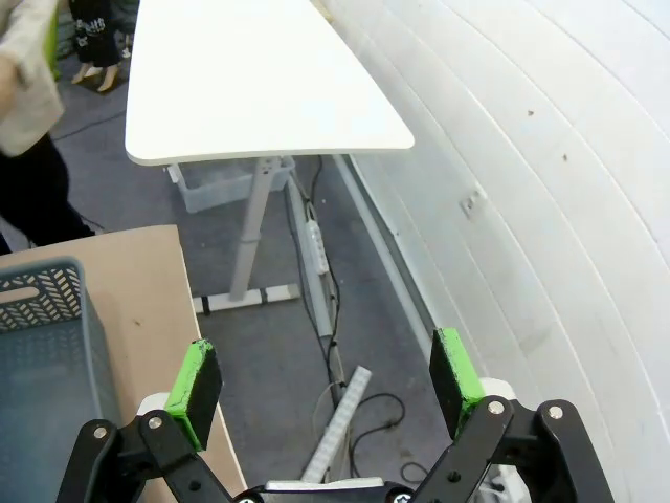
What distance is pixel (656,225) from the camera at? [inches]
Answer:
About 27.7 inches
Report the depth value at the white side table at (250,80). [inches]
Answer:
About 30.3 inches
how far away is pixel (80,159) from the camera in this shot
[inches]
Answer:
About 60.8 inches
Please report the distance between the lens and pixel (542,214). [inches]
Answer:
About 41.0 inches
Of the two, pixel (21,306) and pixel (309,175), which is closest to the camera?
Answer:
Pixel (21,306)
